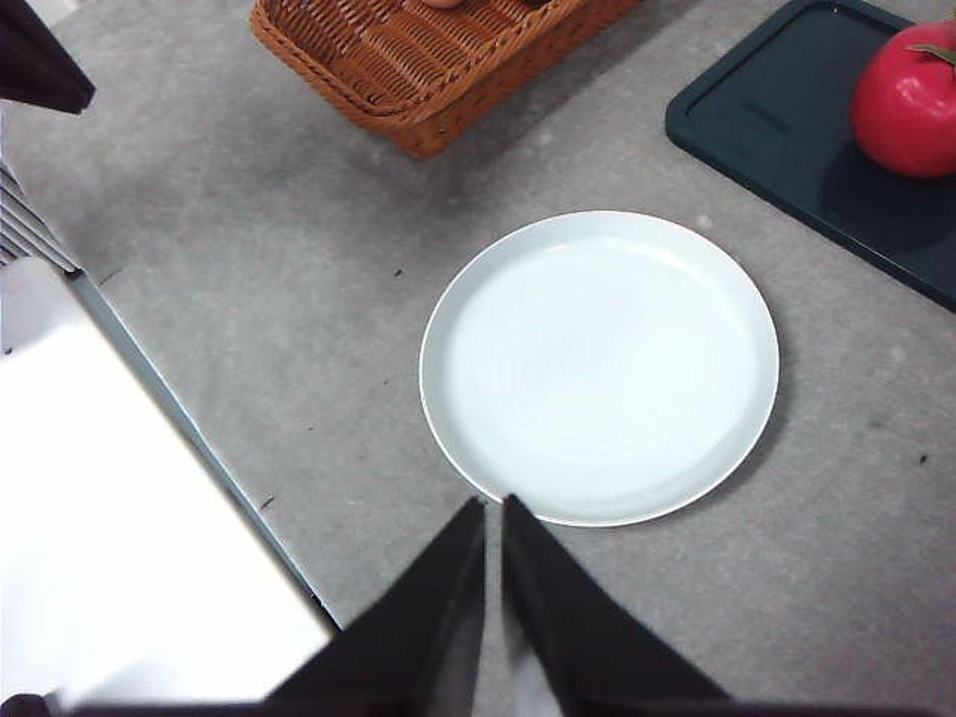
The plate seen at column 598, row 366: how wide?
185 millimetres.
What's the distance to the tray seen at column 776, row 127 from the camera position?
417 millimetres.
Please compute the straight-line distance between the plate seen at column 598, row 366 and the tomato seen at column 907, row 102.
202 millimetres.
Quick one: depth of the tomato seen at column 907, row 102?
338 millimetres.
